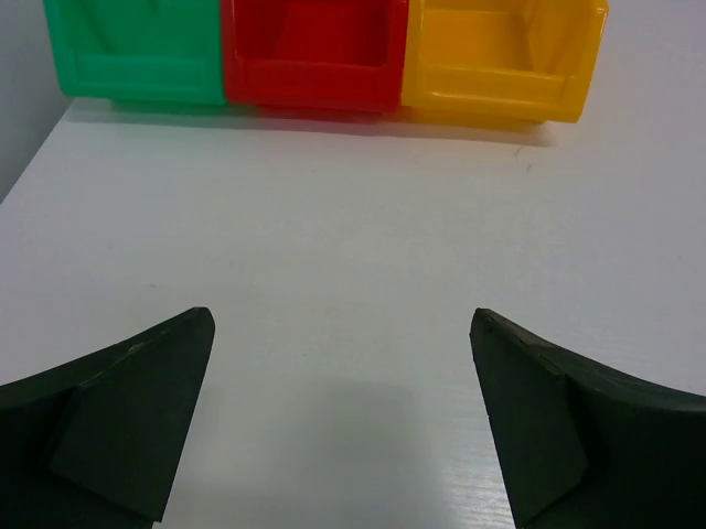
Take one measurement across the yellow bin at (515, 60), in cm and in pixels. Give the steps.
Real size ≈ 12.4 cm
Opposite edges: (406, 56), (594, 61)
Apparent size = √((594 − 406)² + (61 − 56)²) = 188 px
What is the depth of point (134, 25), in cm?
35.4
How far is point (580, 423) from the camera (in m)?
0.076
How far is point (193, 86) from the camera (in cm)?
29.6
